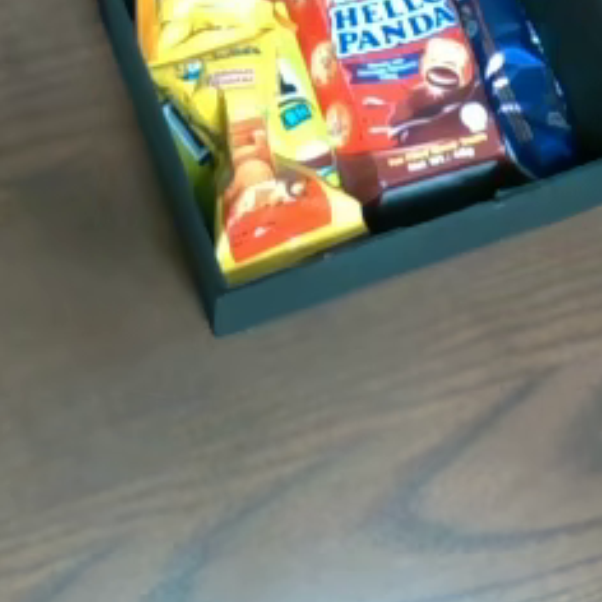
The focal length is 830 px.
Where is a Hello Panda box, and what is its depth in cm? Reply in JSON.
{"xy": [368, 1], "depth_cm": 37.9}
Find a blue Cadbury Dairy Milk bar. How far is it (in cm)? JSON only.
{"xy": [526, 95], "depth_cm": 37.9}
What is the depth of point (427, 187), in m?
0.368
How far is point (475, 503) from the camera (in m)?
0.385
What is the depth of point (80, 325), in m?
0.409
